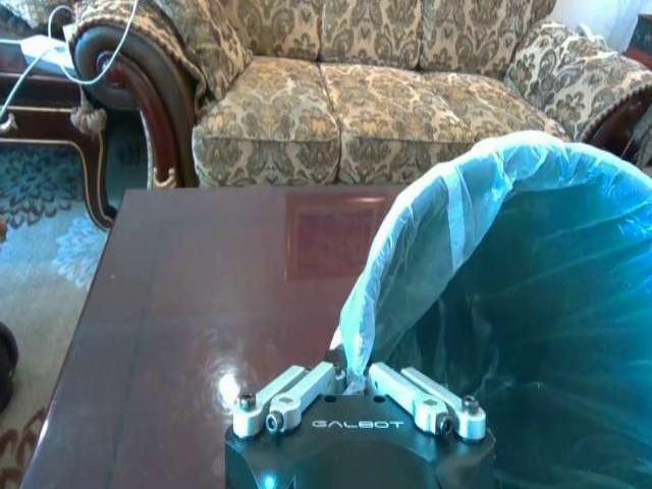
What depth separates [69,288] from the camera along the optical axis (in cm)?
117.6

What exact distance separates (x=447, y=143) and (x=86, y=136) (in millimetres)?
1305

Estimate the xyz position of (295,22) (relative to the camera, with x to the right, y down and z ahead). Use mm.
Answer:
(-156, -763, 1499)

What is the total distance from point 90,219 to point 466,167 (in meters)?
1.577

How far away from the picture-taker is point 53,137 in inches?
44.68

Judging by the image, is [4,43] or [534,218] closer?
[534,218]

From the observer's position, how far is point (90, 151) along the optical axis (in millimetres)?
1188

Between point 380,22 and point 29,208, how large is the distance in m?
1.655

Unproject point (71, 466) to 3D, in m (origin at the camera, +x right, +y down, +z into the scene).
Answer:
(-0.318, 0.202, 0.403)

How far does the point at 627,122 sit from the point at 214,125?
1.715 metres

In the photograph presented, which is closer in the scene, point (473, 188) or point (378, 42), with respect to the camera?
point (473, 188)

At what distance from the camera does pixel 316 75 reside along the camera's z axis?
1461mm

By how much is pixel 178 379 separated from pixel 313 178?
0.812 metres

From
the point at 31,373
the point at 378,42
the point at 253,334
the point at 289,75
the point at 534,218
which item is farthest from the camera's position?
the point at 378,42

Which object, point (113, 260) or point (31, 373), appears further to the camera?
point (31, 373)

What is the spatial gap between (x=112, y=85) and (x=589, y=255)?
1.210 meters

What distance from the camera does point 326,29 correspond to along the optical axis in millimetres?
1538

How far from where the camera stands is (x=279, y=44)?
1508mm

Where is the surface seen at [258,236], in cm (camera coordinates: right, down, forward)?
(-15.6, -1.7, 71.6)

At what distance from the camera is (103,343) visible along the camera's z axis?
1.677 feet

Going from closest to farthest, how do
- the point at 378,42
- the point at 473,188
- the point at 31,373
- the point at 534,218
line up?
the point at 473,188 < the point at 534,218 < the point at 31,373 < the point at 378,42

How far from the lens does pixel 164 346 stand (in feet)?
1.708

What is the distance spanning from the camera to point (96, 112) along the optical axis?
1.064 metres
